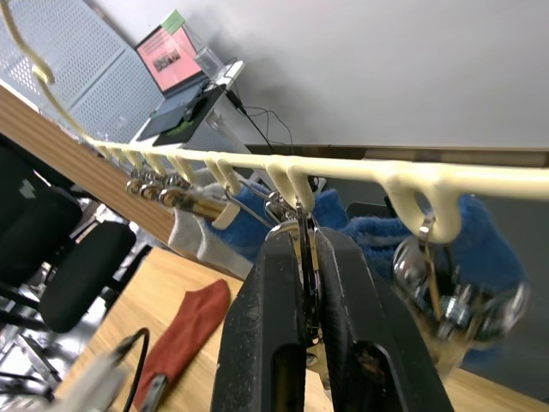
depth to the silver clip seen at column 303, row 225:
9.6 centimetres
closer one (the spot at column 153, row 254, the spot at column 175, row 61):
the spot at column 153, row 254
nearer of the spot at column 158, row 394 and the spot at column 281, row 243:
the spot at column 281, row 243
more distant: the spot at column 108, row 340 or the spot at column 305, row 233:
the spot at column 108, row 340
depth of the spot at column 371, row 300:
6.5 centimetres
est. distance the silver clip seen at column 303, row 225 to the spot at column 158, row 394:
47.2 centimetres
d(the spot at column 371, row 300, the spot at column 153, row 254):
71.5 centimetres
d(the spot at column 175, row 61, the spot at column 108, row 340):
118.1 centimetres
